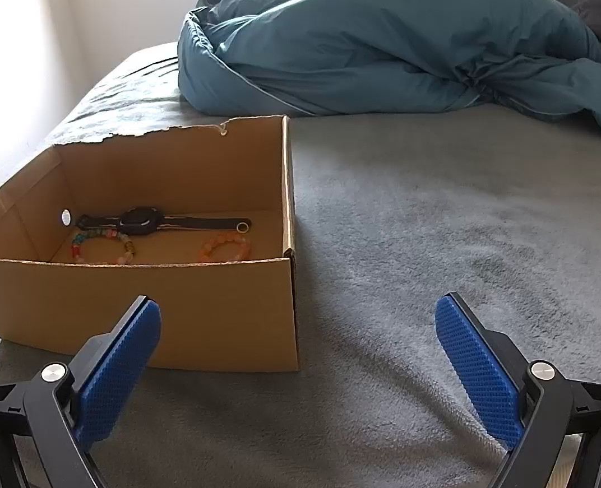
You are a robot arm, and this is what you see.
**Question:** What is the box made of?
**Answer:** Brown cardboard

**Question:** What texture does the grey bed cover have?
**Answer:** Soft and fuzzy

**Question:** Between the open cardboard box @ <216, 314> and the black watch @ <145, 222>, how far is it? Roughly is fine. Answer in a sentence.
**Answer:** That's roughly 23 cm.

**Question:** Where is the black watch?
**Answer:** The black watch is in the open box.

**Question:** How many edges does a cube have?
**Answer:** Twelve

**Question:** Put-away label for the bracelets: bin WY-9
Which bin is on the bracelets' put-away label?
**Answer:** Bin WY-9

**Question:** How much farther off is the crumpled teal duvet @ <391, 51> than the spot at <33, 198>? Roughly is fine. Tell me briefly.
**Answer:** by 25 cm

